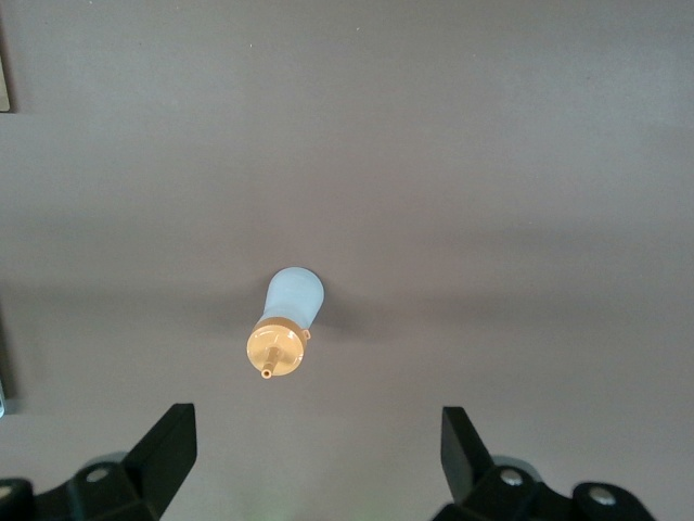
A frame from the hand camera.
**Question:** How far off is point (287, 347) from the bottle at (290, 309)? I need it in cm.
**Answer:** ~5.0cm.

**Question:** depth from camera for point (287, 347)
I need it in cm.
**Answer:** ~38.4cm.

**Question:** How far off is the bottle at (290, 309) from whoever took this picture? I need it in cm.
**Answer:** ~42.5cm.

**Question:** How far is point (226, 205) from where the picture was taken? I need it in cm.
**Answer:** ~50.7cm.

**Question:** i need the depth for point (121, 224)
I need it in cm.
**Answer:** ~51.6cm.

